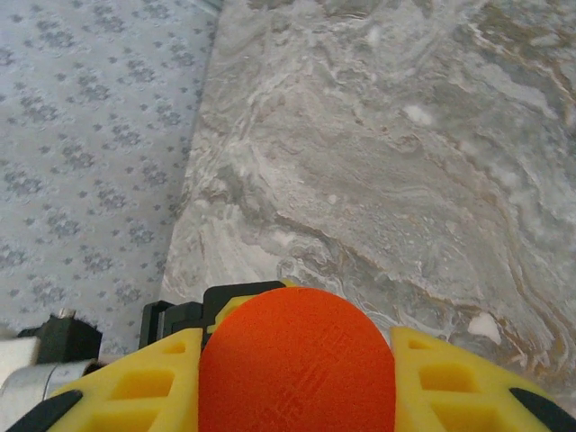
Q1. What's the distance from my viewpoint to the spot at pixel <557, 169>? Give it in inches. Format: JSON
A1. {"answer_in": 8.9}

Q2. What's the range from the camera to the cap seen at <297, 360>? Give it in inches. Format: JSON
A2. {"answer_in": 3.2}

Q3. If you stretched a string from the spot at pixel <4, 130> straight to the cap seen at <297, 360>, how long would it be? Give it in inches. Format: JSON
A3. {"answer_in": 24.5}

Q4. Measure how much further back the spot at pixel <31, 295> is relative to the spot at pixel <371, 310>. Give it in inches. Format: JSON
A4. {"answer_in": 9.9}

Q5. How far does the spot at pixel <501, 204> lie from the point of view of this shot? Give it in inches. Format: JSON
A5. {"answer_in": 9.7}

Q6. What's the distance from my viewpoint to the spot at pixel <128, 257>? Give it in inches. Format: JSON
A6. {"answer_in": 25.8}

